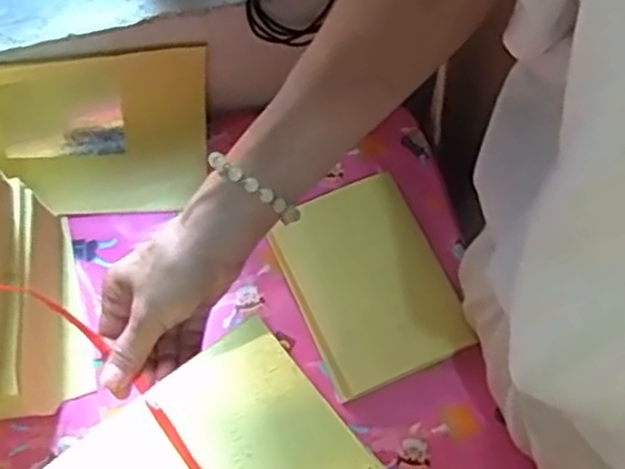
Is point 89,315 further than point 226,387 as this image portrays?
Yes

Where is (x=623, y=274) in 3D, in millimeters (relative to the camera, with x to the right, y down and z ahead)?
(113, 14, 281)

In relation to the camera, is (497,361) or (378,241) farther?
(378,241)

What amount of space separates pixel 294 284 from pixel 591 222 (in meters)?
0.33

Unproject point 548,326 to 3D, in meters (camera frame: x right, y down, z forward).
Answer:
(0.106, 0.042, 0.349)

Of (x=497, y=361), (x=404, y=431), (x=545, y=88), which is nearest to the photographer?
(x=545, y=88)

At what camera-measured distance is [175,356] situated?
1.605ft

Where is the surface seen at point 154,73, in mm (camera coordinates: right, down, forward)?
(-128, -130, 618)

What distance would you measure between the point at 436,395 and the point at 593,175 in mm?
335

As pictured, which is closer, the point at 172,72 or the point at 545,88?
the point at 545,88

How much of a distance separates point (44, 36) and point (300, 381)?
328mm

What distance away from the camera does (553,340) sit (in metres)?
0.35

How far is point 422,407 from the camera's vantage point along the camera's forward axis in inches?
23.09

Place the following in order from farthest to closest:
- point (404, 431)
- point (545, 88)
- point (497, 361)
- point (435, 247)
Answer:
point (435, 247), point (404, 431), point (497, 361), point (545, 88)

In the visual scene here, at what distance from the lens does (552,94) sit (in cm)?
42.5

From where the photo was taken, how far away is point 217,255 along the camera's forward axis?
44.5 cm

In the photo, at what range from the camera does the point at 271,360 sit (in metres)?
0.45

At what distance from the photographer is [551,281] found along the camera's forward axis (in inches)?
13.39

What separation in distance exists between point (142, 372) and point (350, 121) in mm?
201

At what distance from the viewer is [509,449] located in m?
0.57

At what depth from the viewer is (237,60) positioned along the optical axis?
63.1 centimetres

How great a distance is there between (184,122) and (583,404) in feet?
1.40

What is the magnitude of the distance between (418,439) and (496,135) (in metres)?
0.24
